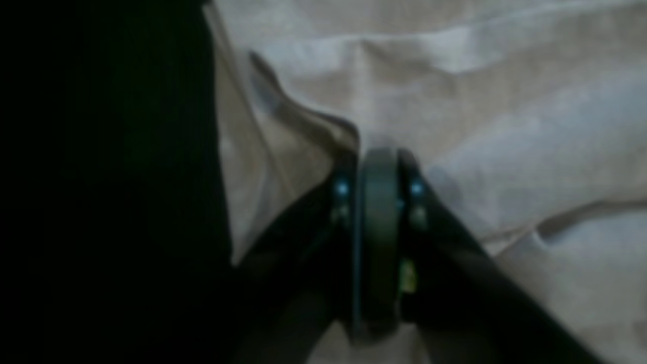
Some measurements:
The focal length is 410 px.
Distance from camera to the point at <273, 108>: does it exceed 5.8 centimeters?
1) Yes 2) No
1)
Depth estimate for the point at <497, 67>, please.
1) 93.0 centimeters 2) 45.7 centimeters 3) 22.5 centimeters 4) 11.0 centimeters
4)
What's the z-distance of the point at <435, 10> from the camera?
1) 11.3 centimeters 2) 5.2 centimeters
1)
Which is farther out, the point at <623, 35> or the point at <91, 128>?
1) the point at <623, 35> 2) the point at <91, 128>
2)
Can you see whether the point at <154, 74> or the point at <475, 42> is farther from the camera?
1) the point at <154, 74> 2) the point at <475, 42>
1)
